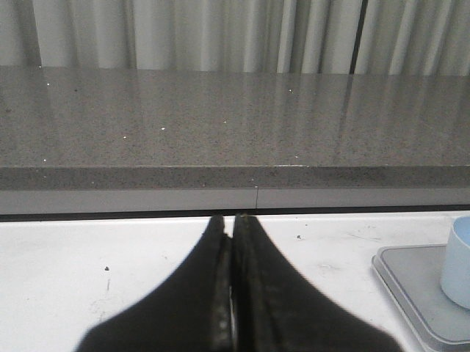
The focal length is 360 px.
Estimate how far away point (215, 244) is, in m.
0.101
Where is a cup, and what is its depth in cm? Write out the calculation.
Location: (456, 269)
Endpoints: (455, 220), (455, 302)
Apparent size = 302 - 220 = 82 px
Real size ≈ 9.0 cm
Distance = focal length · real size / apparent size = 360 · 9.0 / 82 = 39.5 cm
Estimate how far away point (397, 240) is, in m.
0.557
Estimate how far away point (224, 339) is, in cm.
6.3
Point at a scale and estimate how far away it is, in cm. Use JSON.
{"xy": [408, 269], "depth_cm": 44.6}
